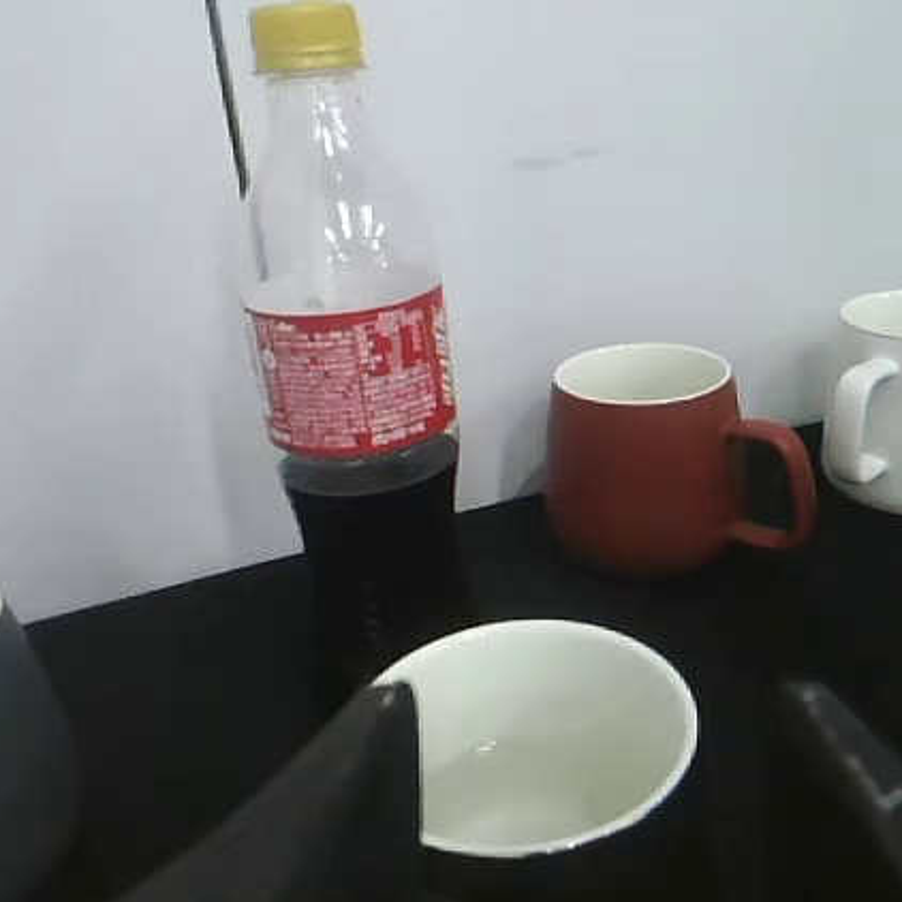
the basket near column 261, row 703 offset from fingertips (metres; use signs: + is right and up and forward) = not in this picture
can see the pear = 0
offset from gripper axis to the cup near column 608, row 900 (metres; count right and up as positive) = 0.005, -0.077
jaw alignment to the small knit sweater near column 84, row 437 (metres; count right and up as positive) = small knit sweater not visible
